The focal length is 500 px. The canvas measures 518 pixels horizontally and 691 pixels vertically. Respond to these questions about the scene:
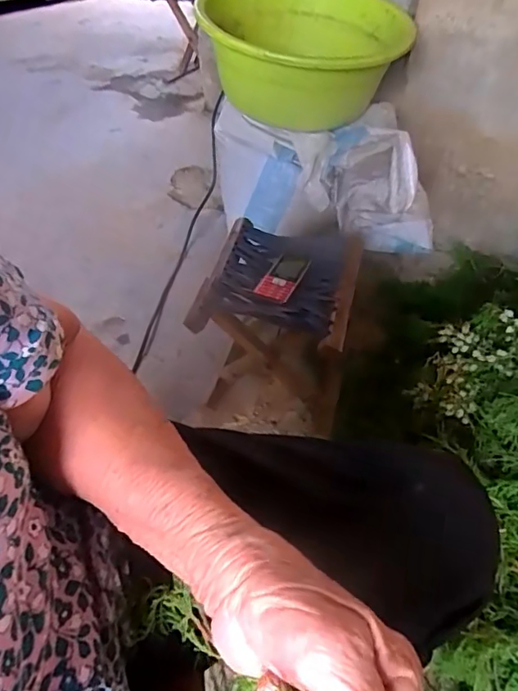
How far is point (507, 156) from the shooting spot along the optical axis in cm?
102.8

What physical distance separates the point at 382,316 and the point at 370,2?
69.9 cm

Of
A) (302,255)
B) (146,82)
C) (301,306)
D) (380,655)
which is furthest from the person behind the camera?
(146,82)

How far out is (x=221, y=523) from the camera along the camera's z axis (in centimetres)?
25.0

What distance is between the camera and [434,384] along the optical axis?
0.779m

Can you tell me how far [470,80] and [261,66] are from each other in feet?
1.487

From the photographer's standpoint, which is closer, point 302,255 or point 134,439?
point 134,439

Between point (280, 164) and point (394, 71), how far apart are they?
1.260 ft

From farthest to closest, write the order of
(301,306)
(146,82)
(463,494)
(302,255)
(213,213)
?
(146,82) → (213,213) → (302,255) → (301,306) → (463,494)

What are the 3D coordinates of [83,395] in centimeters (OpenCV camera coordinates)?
(-10.0, 2.7, 28.9)

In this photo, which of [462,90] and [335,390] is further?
[462,90]

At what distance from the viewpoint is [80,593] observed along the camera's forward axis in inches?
11.32

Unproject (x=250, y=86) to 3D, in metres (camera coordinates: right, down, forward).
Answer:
(-0.016, -0.513, 0.952)

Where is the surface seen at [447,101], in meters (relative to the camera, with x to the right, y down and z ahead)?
(0.406, -0.527, 1.038)

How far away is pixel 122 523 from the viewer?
11.21 inches

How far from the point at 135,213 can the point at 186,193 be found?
16.3 cm

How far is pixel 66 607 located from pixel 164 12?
8.760 feet

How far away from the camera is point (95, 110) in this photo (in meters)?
1.794

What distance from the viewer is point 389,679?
0.661ft

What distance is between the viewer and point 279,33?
1.196 metres

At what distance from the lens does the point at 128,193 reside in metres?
1.468

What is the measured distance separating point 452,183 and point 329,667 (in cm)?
115.1
